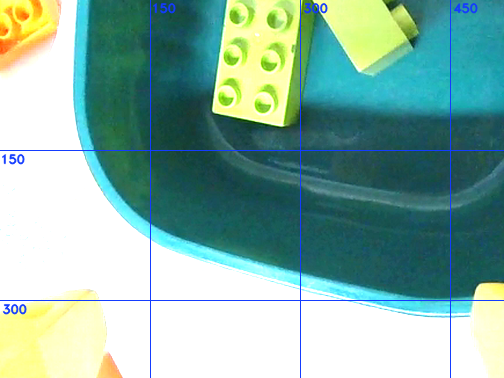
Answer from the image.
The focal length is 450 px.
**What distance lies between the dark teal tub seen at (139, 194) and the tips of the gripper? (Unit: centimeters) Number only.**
8

